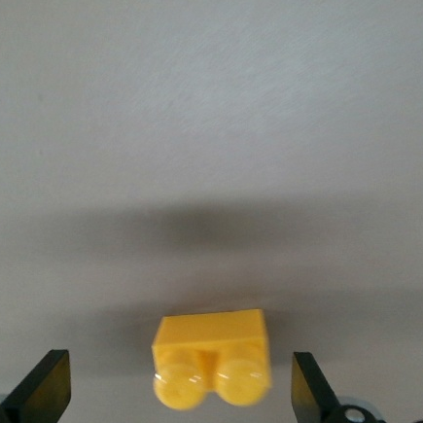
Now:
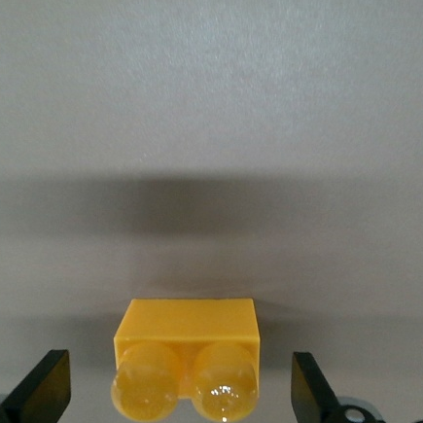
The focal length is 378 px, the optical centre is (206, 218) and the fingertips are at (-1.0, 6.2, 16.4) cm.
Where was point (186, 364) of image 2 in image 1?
[210, 363]
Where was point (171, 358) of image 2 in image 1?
[198, 359]
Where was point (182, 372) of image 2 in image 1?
[207, 370]
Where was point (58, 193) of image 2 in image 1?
[95, 228]
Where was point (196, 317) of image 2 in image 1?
[216, 326]
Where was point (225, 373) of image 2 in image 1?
[241, 368]
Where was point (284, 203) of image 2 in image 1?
[286, 225]
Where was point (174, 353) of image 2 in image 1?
[200, 355]
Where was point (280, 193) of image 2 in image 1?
[284, 217]
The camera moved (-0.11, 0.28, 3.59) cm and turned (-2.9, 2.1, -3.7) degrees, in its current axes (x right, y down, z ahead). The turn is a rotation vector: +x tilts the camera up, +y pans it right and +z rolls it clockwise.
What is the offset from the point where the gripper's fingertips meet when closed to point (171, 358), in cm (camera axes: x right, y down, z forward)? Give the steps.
Same point in image 1: (198, 359)
Lens distortion: small
Corrected for the turn = (198, 359) rotated by (2.9, -2.1, 3.7) degrees = (176, 337)
Disparity in y = 337 − 358 = -21 px
Pixels from centre = 337 − 218 = 119 px
Depth = (focal length × move down − pixels from centre × move ahead) / disparity = (378 × 0.28 − 119 × 3.59) / (-21) = (105.84 − 427.21) / (-21) = -321.37 / (-21) = 15.3 cm
Right of the camera = (x − centre x) × depth / focal length = (171 − 206) × 15.3 / 378 = -1.4 cm
Down from the camera = (y − centre y) × depth / focal length = (358 − 218) × 15.3 / 378 = 5.7 cm
From the fingertips = (right, down, depth) − fingertips = (-1.4, 5.7, 15.3) − (-1.0, 6.2, 16.4) = (-0.4, -0.5, -1.1) cm
Is that point where the fingertips would close? yes
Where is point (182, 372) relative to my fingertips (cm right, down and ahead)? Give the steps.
Same point in image 1: (207, 370)
Lens distortion: small
Corrected for the turn = (207, 370) rotated by (2.9, -2.1, 3.7) degrees = (184, 348)
Disparity in y = 348 − 372 = -24 px
Pixels from centre = 348 − 218 = 130 px
Depth = (focal length × move down − pixels from centre × move ahead) / disparity = (378 × 0.28 − 130 × 3.59) / (-24) = (105.84 − 466.7) / (-24) = -360.86 / (-24) = 15.0 cm
Right of the camera = (x − centre x) × depth / focal length = (182 − 206) × 15.0 / 378 = -1.0 cm
Down from the camera = (y − centre y) × depth / focal length = (372 − 218) × 15.0 / 378 = 6.1 cm
From the fingertips = (right, down, depth) − fingertips = (-1.0, 6.1, 15.0) − (-1.0, 6.2, 16.4) = (0.0, -0.1, -1.4) cm
Is that point where the fingertips would close? yes
